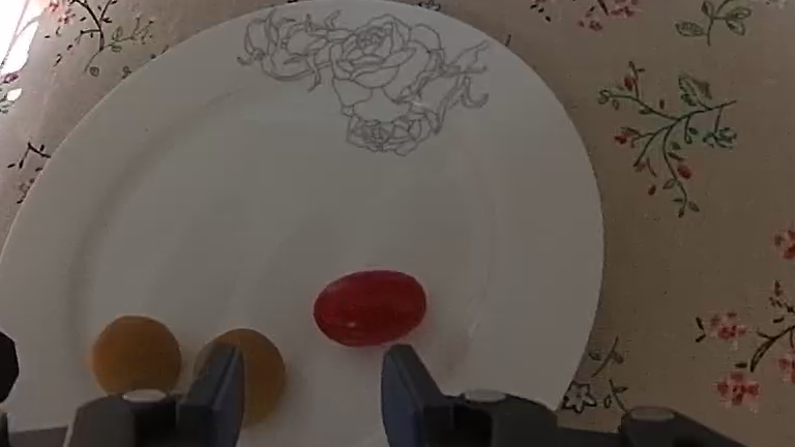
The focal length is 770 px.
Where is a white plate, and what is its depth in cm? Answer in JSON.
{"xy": [300, 146], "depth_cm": 26.4}
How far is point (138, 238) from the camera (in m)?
0.27
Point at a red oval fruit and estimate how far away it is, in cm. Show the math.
Position in the image: (369, 305)
Edges: (314, 308), (425, 308)
Apparent size = 425 - 314 = 111 px
True size ≈ 3.0 cm
Distance = focal length * true size / apparent size = 770 * 3.0 / 111 = 20.8 cm
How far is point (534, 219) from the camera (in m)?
0.21
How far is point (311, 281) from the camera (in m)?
0.23
